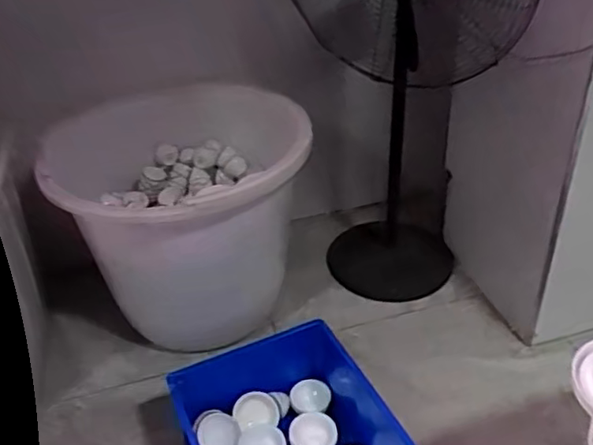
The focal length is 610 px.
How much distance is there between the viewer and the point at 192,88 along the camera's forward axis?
1841mm

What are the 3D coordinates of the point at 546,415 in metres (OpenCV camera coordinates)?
(0.640, 0.493, 1.571)

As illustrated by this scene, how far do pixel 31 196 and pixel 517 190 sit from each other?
1392mm

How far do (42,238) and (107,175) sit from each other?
10.79 inches

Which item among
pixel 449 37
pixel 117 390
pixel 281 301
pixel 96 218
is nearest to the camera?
pixel 96 218

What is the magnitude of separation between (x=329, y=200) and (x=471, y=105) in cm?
72.7

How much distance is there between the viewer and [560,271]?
1762 millimetres

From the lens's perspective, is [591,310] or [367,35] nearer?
[367,35]

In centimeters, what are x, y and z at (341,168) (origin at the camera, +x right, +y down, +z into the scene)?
(15.3, -18.5, 210.7)

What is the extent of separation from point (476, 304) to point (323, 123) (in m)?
0.75

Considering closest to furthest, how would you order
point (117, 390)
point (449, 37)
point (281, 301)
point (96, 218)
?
point (96, 218)
point (449, 37)
point (117, 390)
point (281, 301)

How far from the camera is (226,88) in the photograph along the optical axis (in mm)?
1831

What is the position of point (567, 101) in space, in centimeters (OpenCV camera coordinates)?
(64.2, -28.7, 145.8)

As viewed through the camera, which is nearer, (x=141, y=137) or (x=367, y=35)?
(x=367, y=35)

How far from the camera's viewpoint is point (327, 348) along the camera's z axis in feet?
5.23

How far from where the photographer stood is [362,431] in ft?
4.92

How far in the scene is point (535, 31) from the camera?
1.37 m

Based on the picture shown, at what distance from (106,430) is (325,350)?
0.62m

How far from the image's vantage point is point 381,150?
6.531 ft

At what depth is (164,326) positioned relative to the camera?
1.76 metres

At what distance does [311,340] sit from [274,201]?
0.37 metres

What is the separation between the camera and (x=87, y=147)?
1812 mm

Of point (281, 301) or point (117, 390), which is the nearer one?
point (117, 390)
